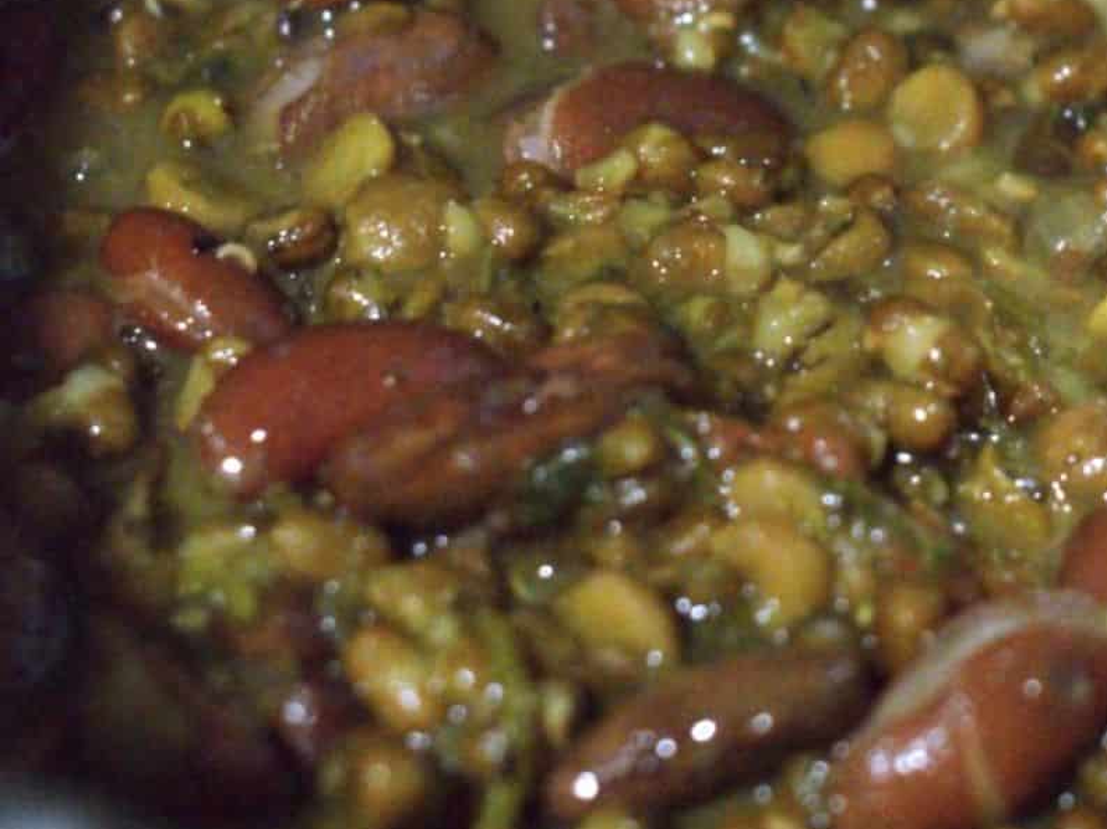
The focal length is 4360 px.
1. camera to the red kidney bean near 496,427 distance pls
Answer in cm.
21.2
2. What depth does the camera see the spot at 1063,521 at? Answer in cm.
22.0
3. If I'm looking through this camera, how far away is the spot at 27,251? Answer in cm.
23.3
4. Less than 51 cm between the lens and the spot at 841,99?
yes
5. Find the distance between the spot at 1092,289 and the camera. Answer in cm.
23.5
